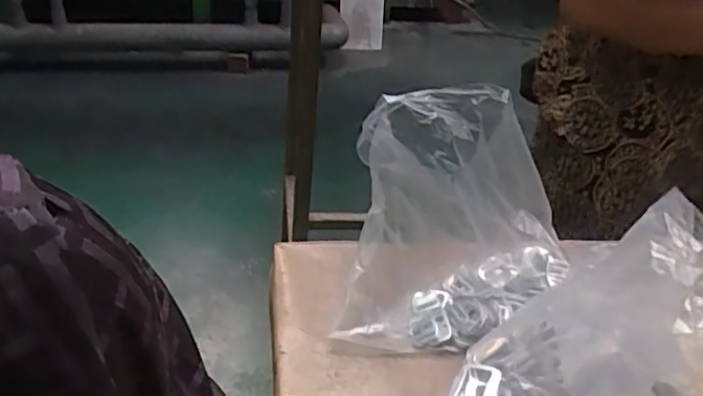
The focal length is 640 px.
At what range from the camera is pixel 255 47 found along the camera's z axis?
275.7cm

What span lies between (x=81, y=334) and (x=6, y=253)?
0.038 metres

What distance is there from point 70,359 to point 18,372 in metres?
0.016

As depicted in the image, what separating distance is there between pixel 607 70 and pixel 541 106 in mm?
114

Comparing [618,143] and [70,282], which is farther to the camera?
[618,143]

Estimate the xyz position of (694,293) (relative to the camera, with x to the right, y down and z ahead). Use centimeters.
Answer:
(28.9, 8.1, 53.9)

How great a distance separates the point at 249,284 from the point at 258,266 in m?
0.070

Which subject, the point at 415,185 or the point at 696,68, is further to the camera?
the point at 696,68

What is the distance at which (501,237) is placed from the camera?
674 millimetres

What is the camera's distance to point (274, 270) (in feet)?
2.231

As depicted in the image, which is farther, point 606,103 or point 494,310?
point 606,103

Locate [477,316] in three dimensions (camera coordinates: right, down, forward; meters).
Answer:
(0.120, 0.113, 0.608)

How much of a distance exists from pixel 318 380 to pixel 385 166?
223mm

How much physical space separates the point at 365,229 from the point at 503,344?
16.6 centimetres

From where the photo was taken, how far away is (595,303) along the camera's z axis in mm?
484

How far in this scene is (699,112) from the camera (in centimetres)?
84.9

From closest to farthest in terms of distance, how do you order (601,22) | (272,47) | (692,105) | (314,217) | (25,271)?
(25,271) < (601,22) < (692,105) < (314,217) < (272,47)

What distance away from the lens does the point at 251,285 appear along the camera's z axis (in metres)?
1.985

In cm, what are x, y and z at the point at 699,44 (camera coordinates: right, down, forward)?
(42.8, -18.9, 78.6)

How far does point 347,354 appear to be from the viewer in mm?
594

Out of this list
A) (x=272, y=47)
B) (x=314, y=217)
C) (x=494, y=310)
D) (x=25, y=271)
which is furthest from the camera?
(x=272, y=47)

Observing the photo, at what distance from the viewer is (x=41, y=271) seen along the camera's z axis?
0.712ft

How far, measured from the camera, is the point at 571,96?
2.904 feet
